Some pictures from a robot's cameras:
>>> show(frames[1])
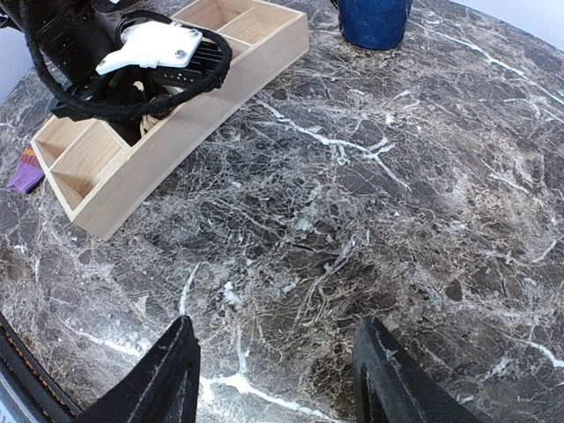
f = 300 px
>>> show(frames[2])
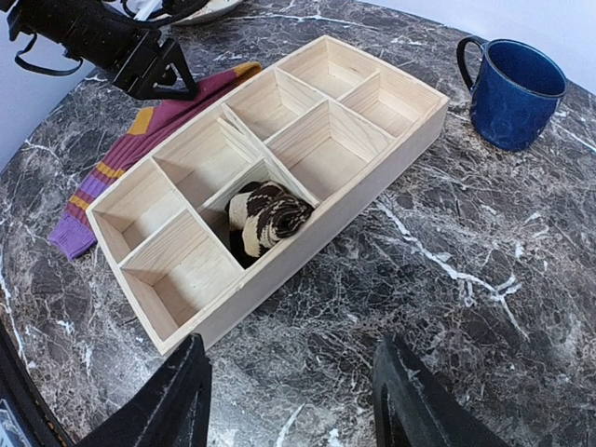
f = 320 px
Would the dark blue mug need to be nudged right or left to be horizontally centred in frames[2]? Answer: Left.
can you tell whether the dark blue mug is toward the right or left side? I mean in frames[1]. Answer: Right.
